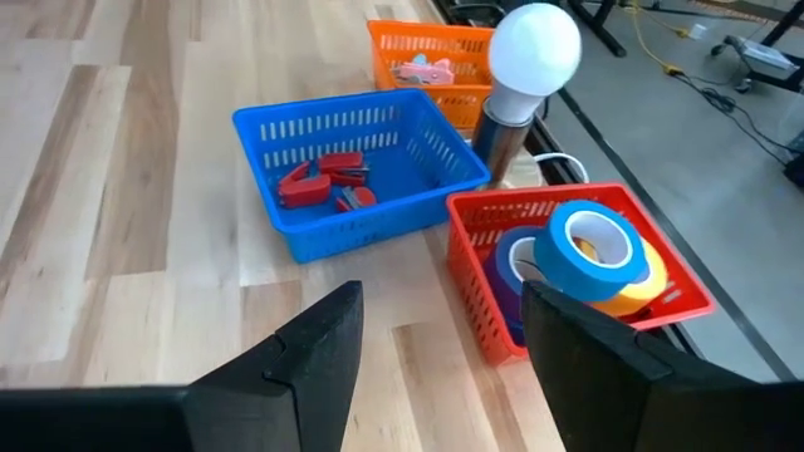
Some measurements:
if the hand moves 17 centimetres straight ahead, does it still fall short of the blue basket at pixel <390, 124>
Return a boolean.
=> true
left/right + up/down from the gripper's centerline to the blue basket at pixel <390, 124>
No need to be exact. Write numbers in words.
=> three centimetres left / one centimetre up
In the direction the gripper is pointing, how far off is the blue tape roll at pixel <591, 280>? No need to be exact. Write numbers in words.
=> eleven centimetres
Within 4 centimetres, is the end effector aimed at the blue tape roll at pixel <591, 280>? Return a boolean.
=> false
the red basket at pixel <486, 212> less than 30 centimetres from the end effector fingertips
Return a boolean.
=> true
What's the approach distance from the fingertips to the yellow roll at pixel <643, 290>? No need to be exact. Write numbers in words.
=> thirteen centimetres
What lateral offset separates the yellow roll at pixel <643, 290> from the gripper's fingertips? No need to be exact. Write numbers in words.
=> fourteen centimetres right
